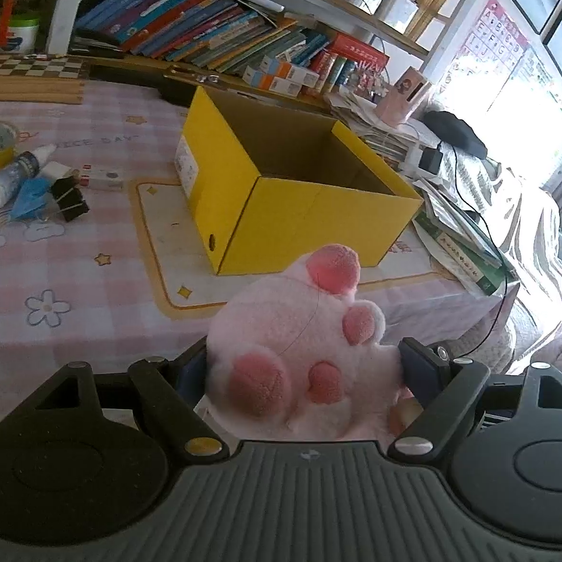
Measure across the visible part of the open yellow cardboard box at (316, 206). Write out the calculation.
Actual size ≈ 29.4 cm
Edge pixels: (178, 172), (404, 228)
Size in the image = √((404 − 178)² + (228 − 172)²) = 233 px
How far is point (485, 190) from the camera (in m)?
1.63
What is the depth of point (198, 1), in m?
0.61
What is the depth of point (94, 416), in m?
0.06
